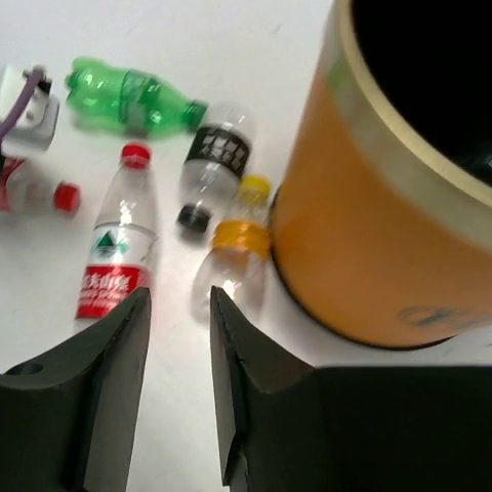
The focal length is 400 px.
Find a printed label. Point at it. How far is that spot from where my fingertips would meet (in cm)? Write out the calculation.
Where the fingertips would meet: at (180, 296), depth: about 14.9 cm
Printed label: at (218, 146), depth: about 39.7 cm
Forward = object depth - fingertip depth = 39.7 - 14.9 = 24.8 cm
Right of the fingertips: about 2.8 cm
Down from the fingertips: about -12.1 cm
Distance = sqrt(forward^2 + right^2 + down^2) = sqrt(24.8^2 + 2.8^2 + (-12.1)^2) = 27.7 cm
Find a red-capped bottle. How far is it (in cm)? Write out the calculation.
Pixel: (120, 261)
Opposite edges: (95, 227), (156, 240)
Span in pixels = sqrt((156 - 95)^2 + (240 - 227)^2) = 62 px
True span: about 5.9 cm
Depth = focal length * true span / span in pixels = 400 * 5.9 / 62 = 38.1 cm
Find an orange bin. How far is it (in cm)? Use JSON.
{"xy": [400, 250], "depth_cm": 20.8}
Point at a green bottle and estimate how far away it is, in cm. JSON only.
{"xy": [113, 99], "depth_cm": 44.2}
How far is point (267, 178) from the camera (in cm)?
44.9
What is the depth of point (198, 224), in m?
0.402
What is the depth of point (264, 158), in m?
0.458
